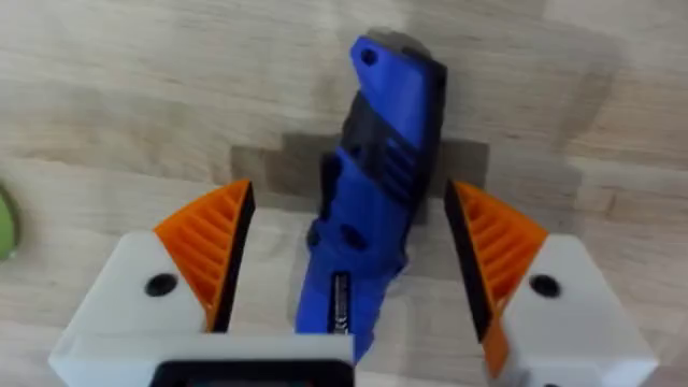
Input: From where this photo was taken, how far away is the point at column 513, row 46? I need it in cm.
Output: ~19.7 cm
Input: From where this photo was taken, how far away is the point at column 584, row 223? I need it in cm.
Output: ~23.2 cm
Input: From where this photo was taken, how far away is the point at column 152, row 205? I need it in cm.
Output: ~24.6 cm
Input: From where this photo was taken, how far away is the point at column 91, row 190? I need it in cm.
Output: ~24.4 cm
Input: From where this photo was taken, how far away is the point at column 454, row 174? I need it in cm.
Output: ~22.5 cm
Input: From where this photo was taken, how far away is the point at column 586, row 151? I need it in cm.
Output: ~21.5 cm
Input: Taking depth into account, what's the distance between the point at column 26, row 38 and the point at column 584, row 223? I need it in cm.
Output: ~32.9 cm
